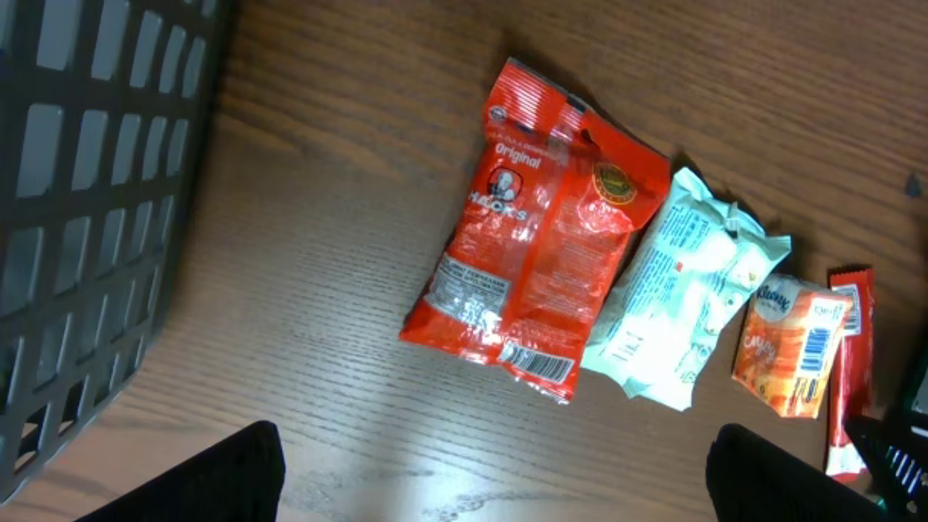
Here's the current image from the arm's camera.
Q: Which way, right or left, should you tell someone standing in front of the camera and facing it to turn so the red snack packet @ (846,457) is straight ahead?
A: left
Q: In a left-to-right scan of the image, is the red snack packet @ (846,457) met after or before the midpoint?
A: after
